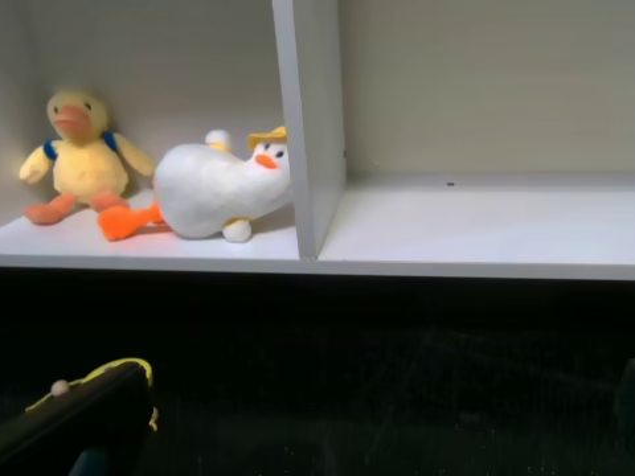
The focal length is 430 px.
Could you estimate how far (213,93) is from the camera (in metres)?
0.459

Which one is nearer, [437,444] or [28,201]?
[437,444]

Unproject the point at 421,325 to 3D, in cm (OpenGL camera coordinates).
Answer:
(9.3, -7.9, -38.0)

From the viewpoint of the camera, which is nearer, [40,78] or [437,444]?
[437,444]

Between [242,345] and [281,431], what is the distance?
0.325ft

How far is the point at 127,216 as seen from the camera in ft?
1.269

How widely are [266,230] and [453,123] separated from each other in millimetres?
235

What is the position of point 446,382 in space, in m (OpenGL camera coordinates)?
(0.098, -0.110, -0.319)

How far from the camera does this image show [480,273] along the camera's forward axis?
303mm

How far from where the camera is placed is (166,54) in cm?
44.9

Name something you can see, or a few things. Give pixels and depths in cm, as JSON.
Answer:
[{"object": "white divider", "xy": [308, 119], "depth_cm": 29.7}]

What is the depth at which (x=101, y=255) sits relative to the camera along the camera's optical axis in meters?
0.359

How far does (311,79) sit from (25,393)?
32.7cm

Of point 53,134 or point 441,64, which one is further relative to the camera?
point 53,134

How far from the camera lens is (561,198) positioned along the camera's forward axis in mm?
392

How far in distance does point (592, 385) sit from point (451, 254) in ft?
0.465

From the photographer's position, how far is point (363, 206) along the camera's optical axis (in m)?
0.407

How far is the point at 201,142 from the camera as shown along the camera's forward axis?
481 mm
